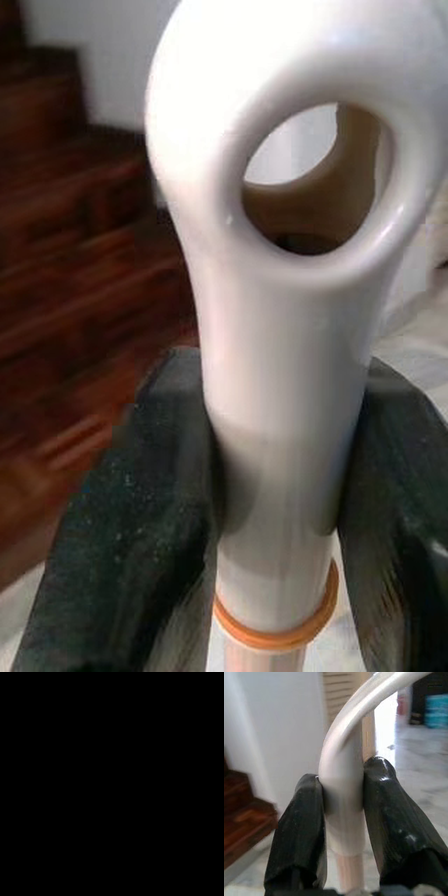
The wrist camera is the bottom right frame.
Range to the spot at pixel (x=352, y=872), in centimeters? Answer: Somewhere near 12 cm.
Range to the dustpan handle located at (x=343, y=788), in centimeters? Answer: Somewhere near 8 cm.
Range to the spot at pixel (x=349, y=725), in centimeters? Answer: Somewhere near 7 cm.
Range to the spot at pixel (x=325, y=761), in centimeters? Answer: Somewhere near 8 cm.
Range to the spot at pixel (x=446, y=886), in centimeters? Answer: Somewhere near 7 cm.
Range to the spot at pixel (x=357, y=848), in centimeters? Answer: Somewhere near 11 cm.
